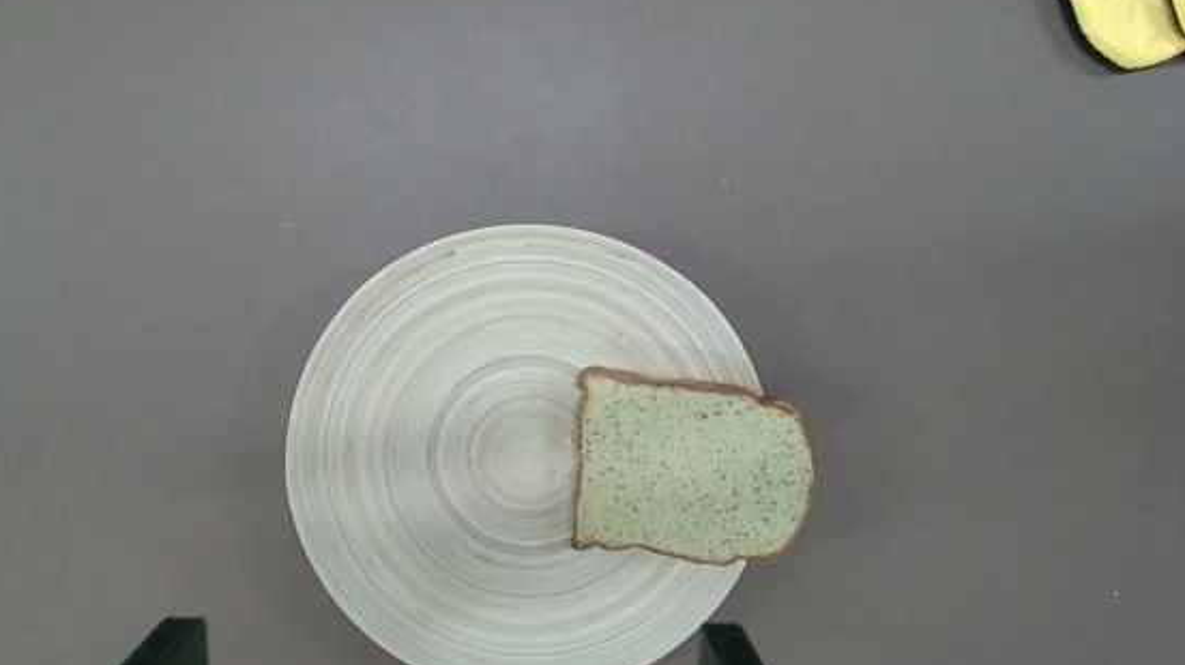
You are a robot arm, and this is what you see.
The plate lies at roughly 539 mm from the camera.
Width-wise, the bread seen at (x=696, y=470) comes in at 136 mm.
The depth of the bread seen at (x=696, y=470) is 504 mm.
